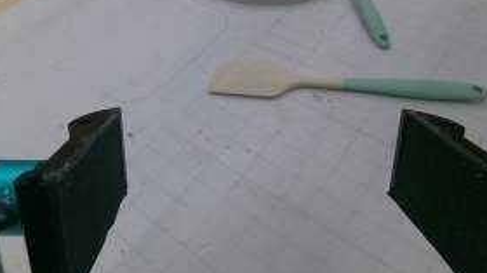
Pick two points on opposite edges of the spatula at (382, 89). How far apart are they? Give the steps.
Real span ≈ 20.3 cm
Opposite edges: (213, 74), (482, 99)
Apparent span = √((482 - 213)² + (99 - 74)²) = 270 px
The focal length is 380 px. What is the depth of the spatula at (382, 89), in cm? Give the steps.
Depth = focal length × real span / apparent span = 380 × 20.3 / 270 = 28.6 cm
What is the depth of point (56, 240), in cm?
6.8
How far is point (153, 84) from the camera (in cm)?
31.6
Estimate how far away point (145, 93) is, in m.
0.310
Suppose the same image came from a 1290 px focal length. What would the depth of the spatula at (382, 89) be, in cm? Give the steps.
Depth = focal length × real span / apparent span = 1290 × 20.3 / 270 = 97.0 cm
